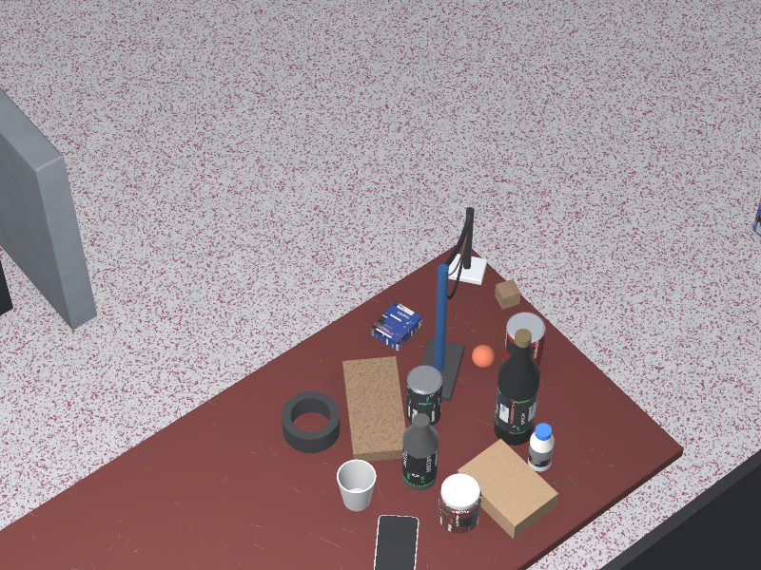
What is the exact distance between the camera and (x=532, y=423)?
3.361 m

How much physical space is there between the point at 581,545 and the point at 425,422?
904 millimetres

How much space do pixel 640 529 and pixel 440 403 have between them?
2.695 ft

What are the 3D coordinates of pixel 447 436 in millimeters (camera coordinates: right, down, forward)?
(127, 288, 3406)

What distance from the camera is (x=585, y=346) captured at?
14.079ft

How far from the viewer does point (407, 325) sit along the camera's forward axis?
3529mm

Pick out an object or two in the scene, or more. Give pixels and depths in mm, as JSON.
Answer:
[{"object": "block", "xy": [507, 294], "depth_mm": 3567}, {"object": "box", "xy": [374, 408], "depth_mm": 3406}]

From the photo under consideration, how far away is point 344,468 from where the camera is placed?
3.279 metres

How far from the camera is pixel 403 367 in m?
3.504

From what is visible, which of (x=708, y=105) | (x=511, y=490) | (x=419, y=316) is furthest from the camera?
(x=708, y=105)

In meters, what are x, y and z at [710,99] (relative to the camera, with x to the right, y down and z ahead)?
(0.879, -0.496, 4.788)

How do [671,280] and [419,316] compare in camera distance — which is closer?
[419,316]

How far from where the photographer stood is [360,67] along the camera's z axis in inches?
191.42

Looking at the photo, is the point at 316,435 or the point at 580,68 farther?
the point at 580,68

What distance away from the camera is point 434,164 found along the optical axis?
15.246ft

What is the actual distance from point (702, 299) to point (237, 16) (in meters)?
1.542

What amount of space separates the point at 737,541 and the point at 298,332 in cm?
148.1

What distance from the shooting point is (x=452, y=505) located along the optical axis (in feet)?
10.520
